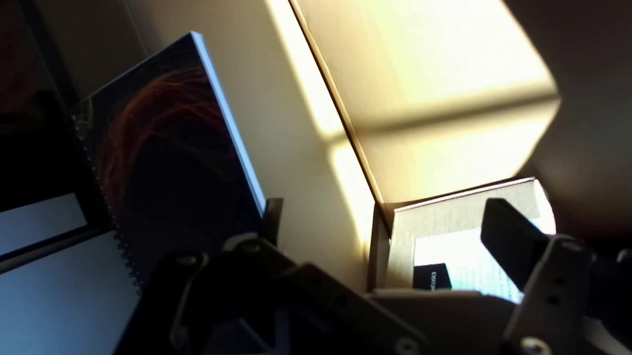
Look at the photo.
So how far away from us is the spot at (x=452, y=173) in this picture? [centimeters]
Around 41.4 cm.
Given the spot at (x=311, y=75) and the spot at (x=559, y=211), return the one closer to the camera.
It's the spot at (x=559, y=211).
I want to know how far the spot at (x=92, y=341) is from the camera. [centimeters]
About 131.1 cm.
